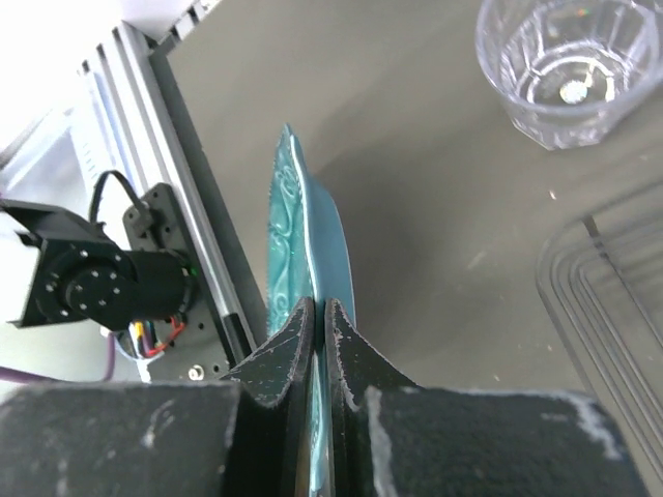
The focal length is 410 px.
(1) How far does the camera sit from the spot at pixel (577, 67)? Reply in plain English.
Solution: Estimated at 0.240 m.
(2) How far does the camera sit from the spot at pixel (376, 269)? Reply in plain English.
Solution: Estimated at 0.299 m.
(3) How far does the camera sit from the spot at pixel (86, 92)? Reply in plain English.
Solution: Estimated at 0.472 m.
